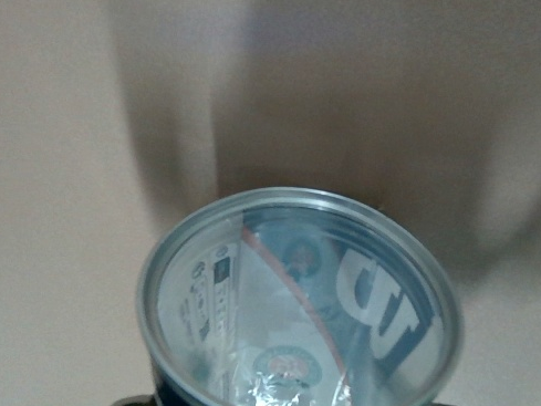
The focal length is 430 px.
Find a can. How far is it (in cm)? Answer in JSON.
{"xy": [300, 321], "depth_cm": 14.4}
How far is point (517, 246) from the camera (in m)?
0.13
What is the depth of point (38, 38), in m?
0.11
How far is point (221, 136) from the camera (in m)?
0.12
